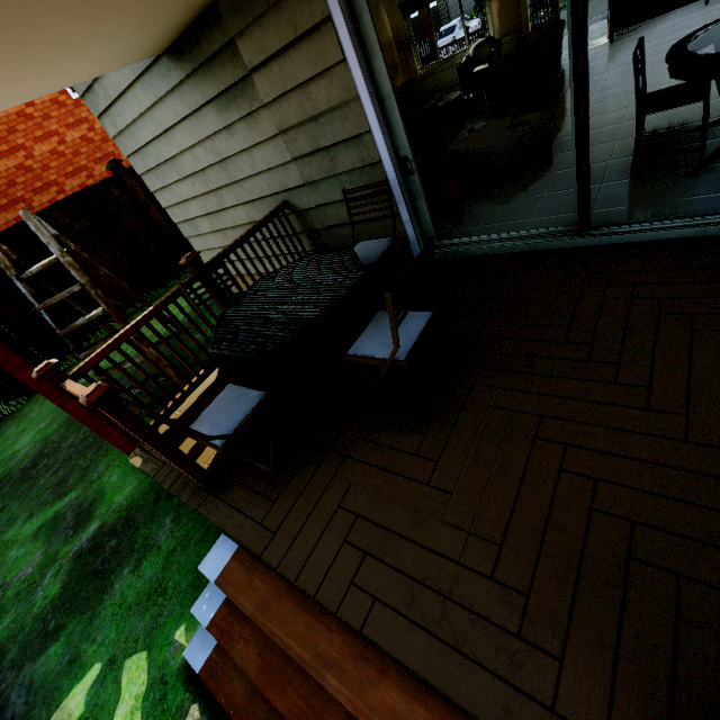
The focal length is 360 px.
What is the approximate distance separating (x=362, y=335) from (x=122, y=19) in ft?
8.49

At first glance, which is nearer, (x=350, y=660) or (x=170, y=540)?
(x=350, y=660)

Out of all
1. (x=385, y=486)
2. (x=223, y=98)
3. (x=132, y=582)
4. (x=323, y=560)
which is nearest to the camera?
(x=323, y=560)

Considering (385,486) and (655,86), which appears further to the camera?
(655,86)

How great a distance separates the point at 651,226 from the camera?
2.51 m

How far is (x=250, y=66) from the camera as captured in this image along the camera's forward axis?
124 inches

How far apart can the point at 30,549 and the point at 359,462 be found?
11.9 ft

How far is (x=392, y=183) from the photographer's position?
3275 millimetres

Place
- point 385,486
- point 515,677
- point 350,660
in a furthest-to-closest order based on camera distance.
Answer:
point 385,486
point 350,660
point 515,677

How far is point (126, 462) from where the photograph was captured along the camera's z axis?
3.88m

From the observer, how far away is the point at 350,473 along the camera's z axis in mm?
2148

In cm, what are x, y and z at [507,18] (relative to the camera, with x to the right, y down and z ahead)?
(324, -748, 788)

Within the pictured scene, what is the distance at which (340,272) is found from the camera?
7.97 feet

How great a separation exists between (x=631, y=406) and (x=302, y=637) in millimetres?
1912

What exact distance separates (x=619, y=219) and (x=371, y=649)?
11.0 feet

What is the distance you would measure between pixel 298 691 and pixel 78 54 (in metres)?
4.08

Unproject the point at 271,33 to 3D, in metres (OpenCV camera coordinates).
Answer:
(-0.70, -2.60, 2.87)

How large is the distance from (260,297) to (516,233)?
2.24 metres

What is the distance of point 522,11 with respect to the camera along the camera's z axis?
7.69 metres

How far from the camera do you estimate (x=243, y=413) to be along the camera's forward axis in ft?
7.04

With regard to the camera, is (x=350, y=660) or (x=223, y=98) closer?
(x=350, y=660)

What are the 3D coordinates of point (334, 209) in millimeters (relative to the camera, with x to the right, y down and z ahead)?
(-271, -1605, 3848)

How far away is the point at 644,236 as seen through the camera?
2551mm
